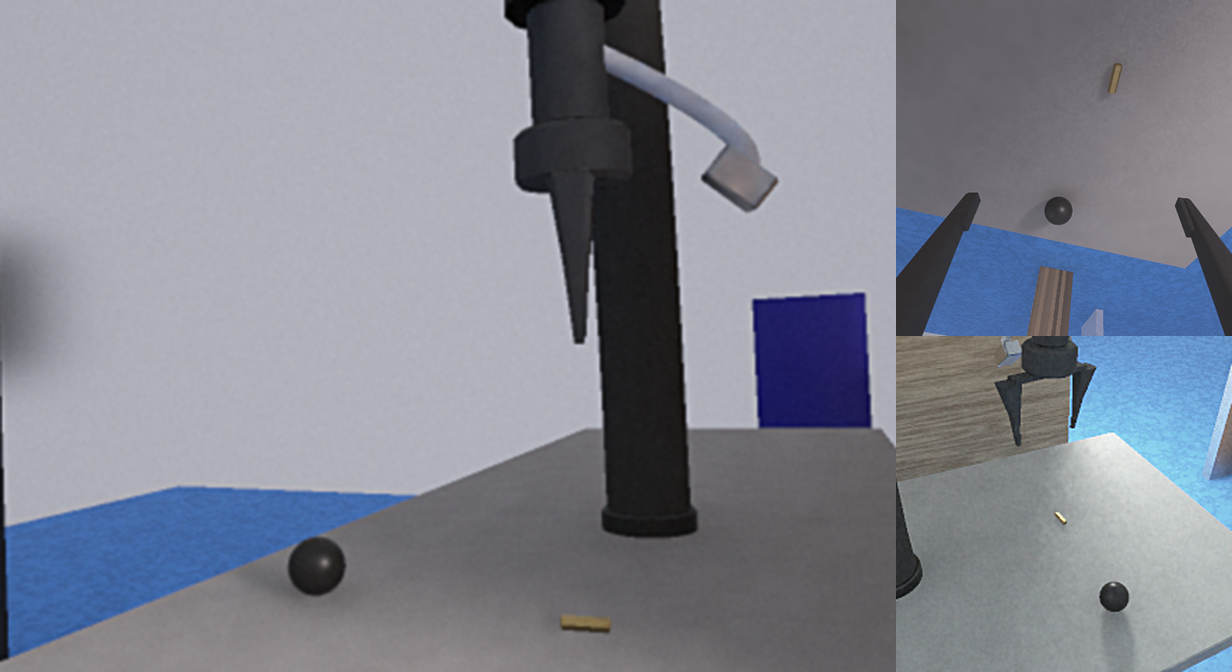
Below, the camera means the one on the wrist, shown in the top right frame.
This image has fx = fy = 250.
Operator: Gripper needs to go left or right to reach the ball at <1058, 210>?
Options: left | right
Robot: left
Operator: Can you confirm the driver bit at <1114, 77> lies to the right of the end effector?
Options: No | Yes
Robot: Yes
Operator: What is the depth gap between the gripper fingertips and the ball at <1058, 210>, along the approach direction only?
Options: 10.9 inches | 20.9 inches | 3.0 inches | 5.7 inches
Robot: 5.7 inches
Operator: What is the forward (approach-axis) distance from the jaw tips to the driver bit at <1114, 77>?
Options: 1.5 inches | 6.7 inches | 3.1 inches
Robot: 6.7 inches
